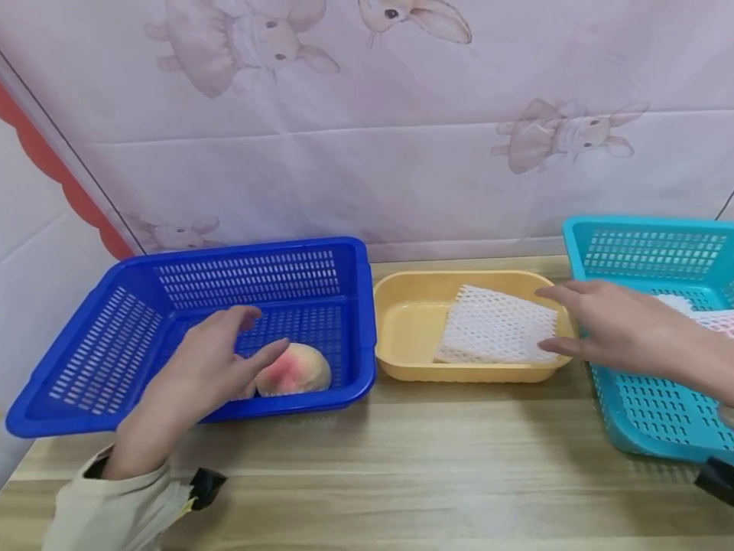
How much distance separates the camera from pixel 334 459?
1.289ft

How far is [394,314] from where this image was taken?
51.9cm

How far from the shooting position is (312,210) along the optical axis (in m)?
0.56

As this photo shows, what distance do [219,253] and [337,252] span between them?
0.545ft

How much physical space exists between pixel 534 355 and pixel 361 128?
1.208ft

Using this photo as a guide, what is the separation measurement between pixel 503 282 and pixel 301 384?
31.7 centimetres

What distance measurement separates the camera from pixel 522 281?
0.52 meters

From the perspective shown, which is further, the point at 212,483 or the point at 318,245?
the point at 318,245

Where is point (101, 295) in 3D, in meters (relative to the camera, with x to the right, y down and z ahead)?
(-0.331, 0.027, 0.482)

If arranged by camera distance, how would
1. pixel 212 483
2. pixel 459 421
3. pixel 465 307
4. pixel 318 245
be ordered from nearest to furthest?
1. pixel 212 483
2. pixel 459 421
3. pixel 465 307
4. pixel 318 245

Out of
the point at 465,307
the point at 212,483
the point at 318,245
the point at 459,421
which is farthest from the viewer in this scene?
the point at 318,245

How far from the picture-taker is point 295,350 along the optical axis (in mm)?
403

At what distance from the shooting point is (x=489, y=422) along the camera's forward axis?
407 mm

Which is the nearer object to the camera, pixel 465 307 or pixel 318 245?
pixel 465 307

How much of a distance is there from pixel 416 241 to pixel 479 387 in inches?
10.78

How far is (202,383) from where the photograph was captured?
0.28 m

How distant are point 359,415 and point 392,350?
0.10 meters

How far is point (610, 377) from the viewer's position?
1.037 ft

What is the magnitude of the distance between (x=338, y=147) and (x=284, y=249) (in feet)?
0.55

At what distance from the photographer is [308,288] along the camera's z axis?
569mm

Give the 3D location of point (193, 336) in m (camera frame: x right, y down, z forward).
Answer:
(-0.142, 0.055, 0.311)

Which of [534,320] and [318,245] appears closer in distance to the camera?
[534,320]

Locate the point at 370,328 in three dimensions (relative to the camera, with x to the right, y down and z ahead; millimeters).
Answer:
(4, 63, 395)
